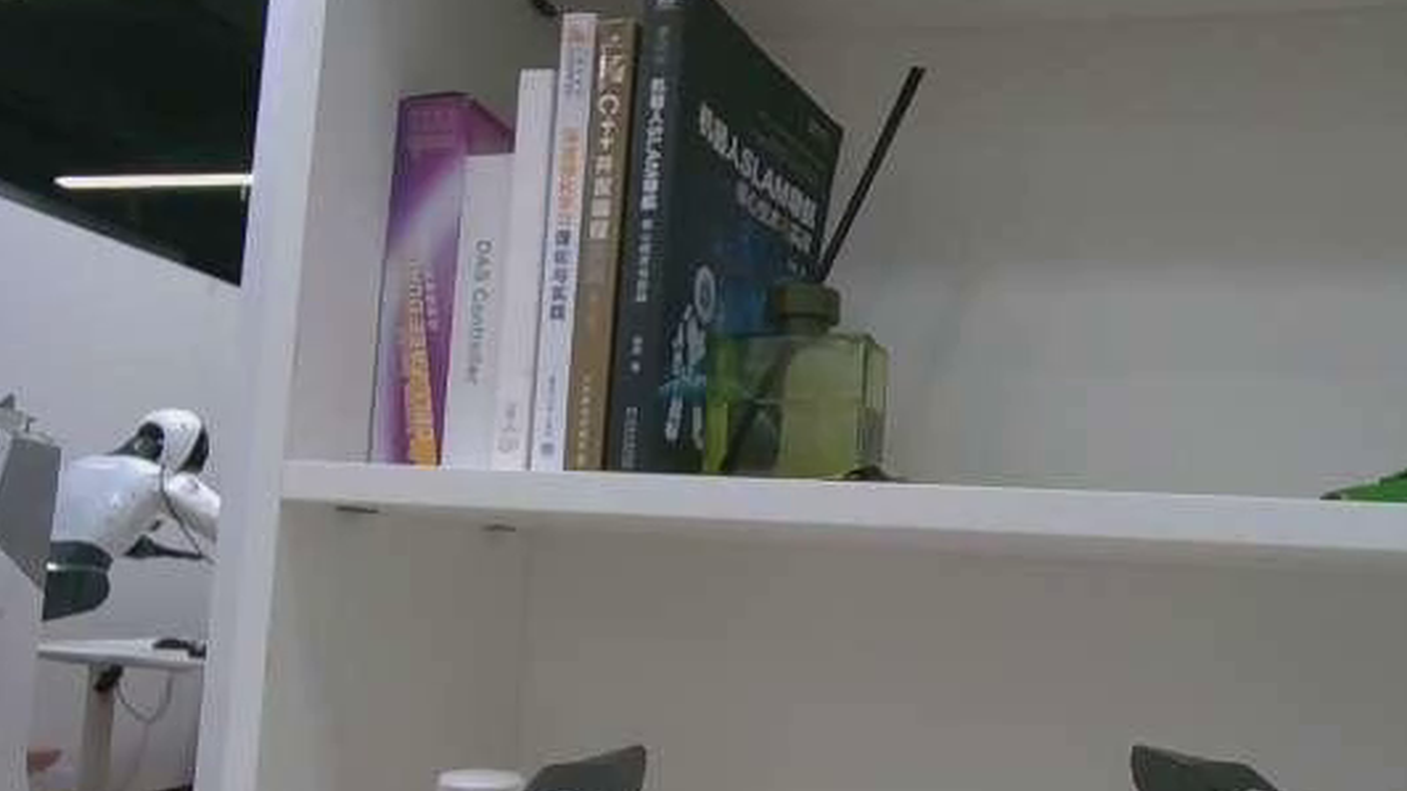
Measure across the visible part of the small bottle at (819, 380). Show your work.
Actual span ~ 9.3 cm
Edge pixels: (710, 375), (885, 384)
Apparent span = sqrt((885 - 710)**2 + (384 - 375)**2) = 175 px
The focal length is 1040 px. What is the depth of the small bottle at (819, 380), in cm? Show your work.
Distance from the camera = focal length * actual span / apparent span = 1040 * 9.3 / 175 = 55.3 cm
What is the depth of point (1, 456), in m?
2.215
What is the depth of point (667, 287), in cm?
50.1
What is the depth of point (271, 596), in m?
0.469
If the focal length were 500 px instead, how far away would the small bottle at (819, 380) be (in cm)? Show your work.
Distance from the camera = focal length * actual span / apparent span = 500 * 9.3 / 175 = 26.6 cm
